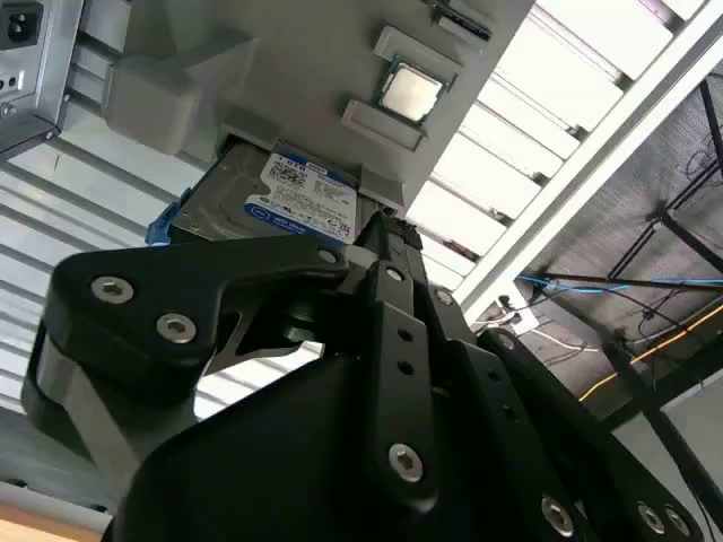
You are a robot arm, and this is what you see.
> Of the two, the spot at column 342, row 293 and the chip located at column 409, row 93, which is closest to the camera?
the spot at column 342, row 293
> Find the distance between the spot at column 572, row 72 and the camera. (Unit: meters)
It's roughly 0.292m from the lens.
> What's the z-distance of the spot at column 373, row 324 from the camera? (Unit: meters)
0.095m or so.
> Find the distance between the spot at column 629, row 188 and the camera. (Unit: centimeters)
Roughly 120.8cm from the viewpoint.
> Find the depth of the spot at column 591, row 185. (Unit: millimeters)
Its depth is about 331mm.
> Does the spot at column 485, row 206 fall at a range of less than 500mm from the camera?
yep
